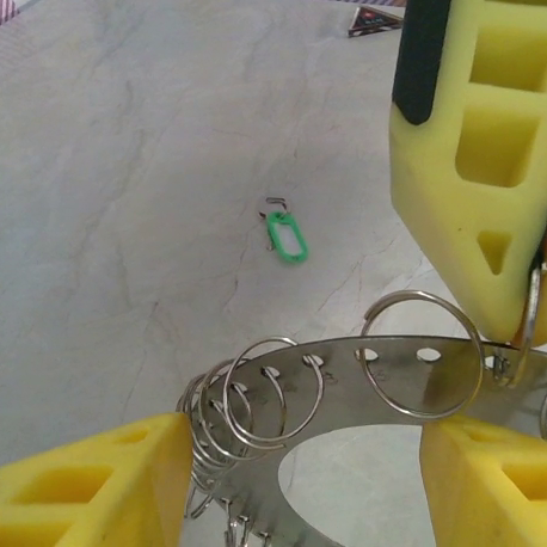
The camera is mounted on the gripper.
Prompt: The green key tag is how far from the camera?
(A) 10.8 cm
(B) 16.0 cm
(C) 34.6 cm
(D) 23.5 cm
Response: C

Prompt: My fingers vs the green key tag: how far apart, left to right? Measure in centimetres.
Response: 1.8 cm to the left

